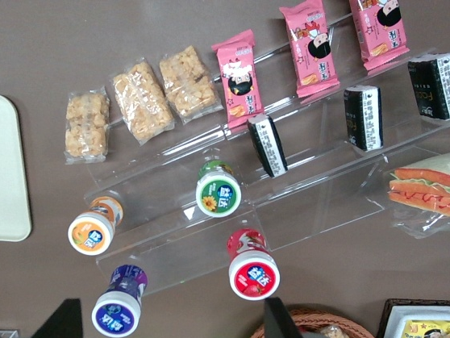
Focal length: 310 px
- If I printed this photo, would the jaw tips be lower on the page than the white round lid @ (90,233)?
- Yes.
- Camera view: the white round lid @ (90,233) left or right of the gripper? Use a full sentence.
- Horizontally, the white round lid @ (90,233) is offset from the gripper to the left.
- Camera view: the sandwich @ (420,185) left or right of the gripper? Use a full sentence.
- Horizontally, the sandwich @ (420,185) is offset from the gripper to the right.
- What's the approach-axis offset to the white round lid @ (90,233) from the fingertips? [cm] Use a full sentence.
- The along-axis distance from the fingertips to the white round lid @ (90,233) works out to 23.5 cm.
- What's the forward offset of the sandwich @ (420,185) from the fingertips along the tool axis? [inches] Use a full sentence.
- Looking down the gripper's axis, the fingertips are behind the sandwich @ (420,185) by 7.8 in.
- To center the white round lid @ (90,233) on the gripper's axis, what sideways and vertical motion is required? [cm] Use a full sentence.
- The alignment correction needed for the white round lid @ (90,233) in gripper coordinates is 12.4 cm left and 2.7 cm down.
